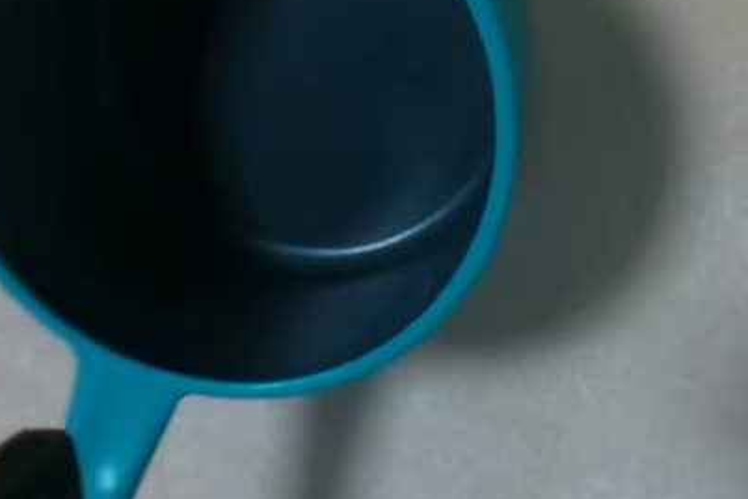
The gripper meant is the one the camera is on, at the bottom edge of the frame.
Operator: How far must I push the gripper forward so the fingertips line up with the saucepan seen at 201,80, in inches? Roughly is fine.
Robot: 6 in
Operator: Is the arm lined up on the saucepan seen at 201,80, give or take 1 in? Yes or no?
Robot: No
